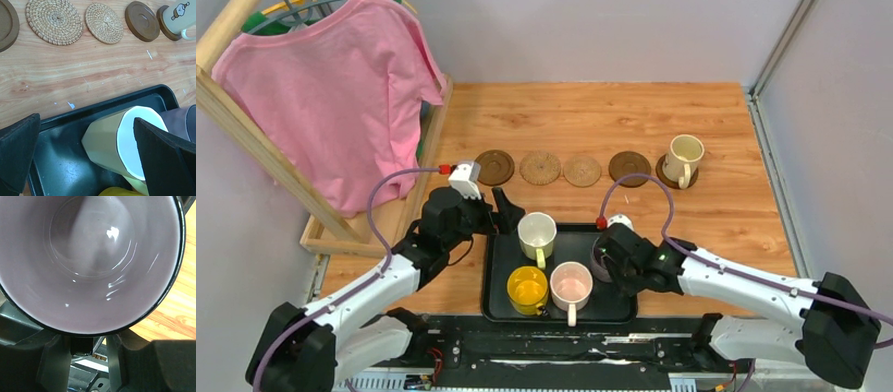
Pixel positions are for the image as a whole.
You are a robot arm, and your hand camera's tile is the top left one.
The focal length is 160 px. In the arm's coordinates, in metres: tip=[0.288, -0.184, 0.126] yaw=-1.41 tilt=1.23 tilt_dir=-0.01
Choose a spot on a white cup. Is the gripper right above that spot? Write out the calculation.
White cup: pixel (113, 143)
Where the gripper would land: (54, 131)
Offset right in the picture ≈ 0.038 m
Offset up in the picture ≈ -0.019 m
Picture right, in the arm's axes = (cos(yaw), sin(yaw)) = (cos(-1.41), sin(-1.41)) = (0.160, -0.987)
Picture up, in the arm's axes = (-sin(yaw), cos(yaw)) = (0.987, 0.160)
Move = offset right * picture right + offset up * picture up = 0.038 * (0.160, -0.987) + (-0.019) * (0.987, 0.160) = (-0.013, -0.041) m
Target = tip + move = (0.288, -0.184) + (-0.013, -0.041) = (0.275, -0.225) m
Length of the move = sqrt((-0.013)^2 + (-0.041)^2) = 0.043 m
Lined up (within 0.02 m)? 0.043 >= 0.02, so no
